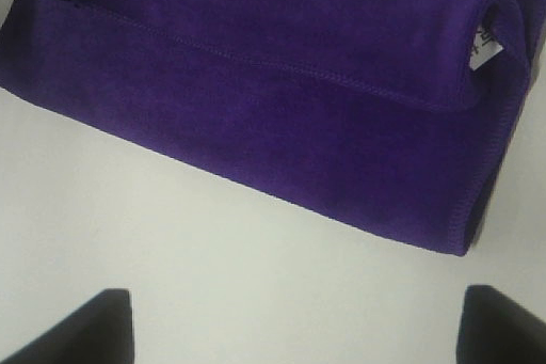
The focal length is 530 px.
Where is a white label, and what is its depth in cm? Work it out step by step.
Position in the image: (484, 45)
Opposite edges: (469, 60), (492, 37)
Apparent size = sqrt((492 - 469)^2 + (60 - 37)^2) = 33 px
Real size: about 1.4 cm
Distance = focal length * real size / apparent size = 530 * 1.4 / 33 = 22.5 cm
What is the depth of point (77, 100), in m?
0.358
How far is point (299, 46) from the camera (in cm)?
28.7
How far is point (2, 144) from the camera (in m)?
0.414
